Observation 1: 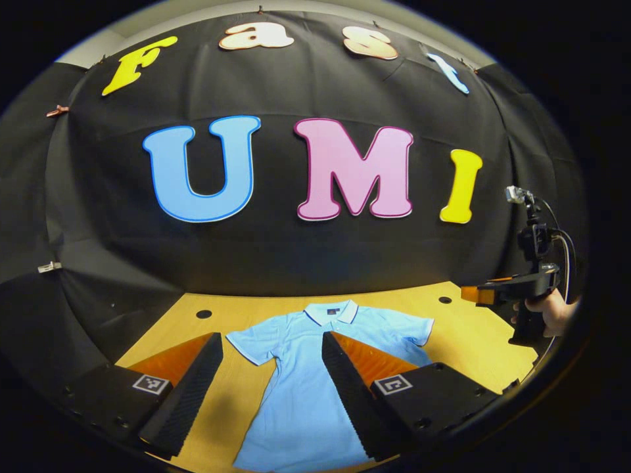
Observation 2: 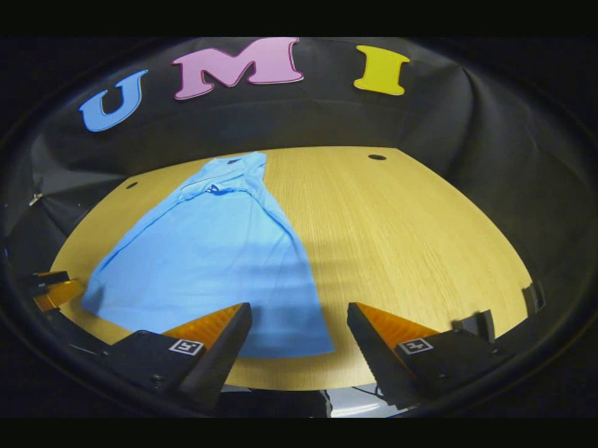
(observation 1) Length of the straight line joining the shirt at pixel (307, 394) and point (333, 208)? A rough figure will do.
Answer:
51 centimeters.
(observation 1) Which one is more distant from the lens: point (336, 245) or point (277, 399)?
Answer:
Point (336, 245).
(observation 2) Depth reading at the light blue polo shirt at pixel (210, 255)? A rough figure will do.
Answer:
26 centimeters.
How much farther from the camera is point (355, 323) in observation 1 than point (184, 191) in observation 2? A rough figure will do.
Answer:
17 centimeters.
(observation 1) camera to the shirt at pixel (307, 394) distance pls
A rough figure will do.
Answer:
30 centimeters.
